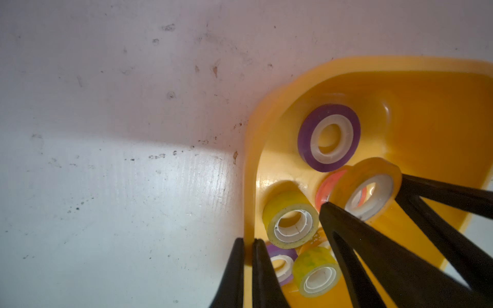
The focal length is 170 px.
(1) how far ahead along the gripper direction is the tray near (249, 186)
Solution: Roughly 0.011 m ahead of the tips.
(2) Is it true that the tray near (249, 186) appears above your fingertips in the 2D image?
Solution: Yes.
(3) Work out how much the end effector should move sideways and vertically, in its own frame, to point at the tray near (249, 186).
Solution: It's 0.001 m right and 0.032 m up in the gripper's frame.
